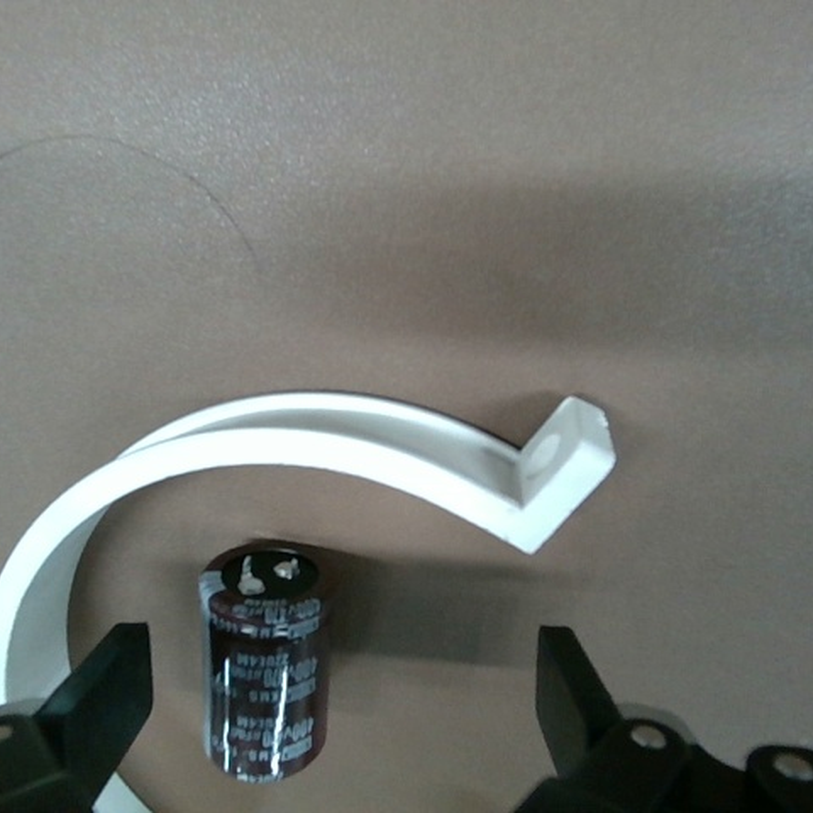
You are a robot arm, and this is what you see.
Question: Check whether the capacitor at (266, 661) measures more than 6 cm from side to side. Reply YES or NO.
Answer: NO

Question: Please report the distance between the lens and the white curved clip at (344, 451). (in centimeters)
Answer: 12.3 cm

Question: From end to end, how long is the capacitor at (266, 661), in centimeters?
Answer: 5.3 cm

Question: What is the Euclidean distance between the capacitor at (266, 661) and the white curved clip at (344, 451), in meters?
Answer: 0.049 m

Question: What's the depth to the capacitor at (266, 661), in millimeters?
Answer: 136 mm

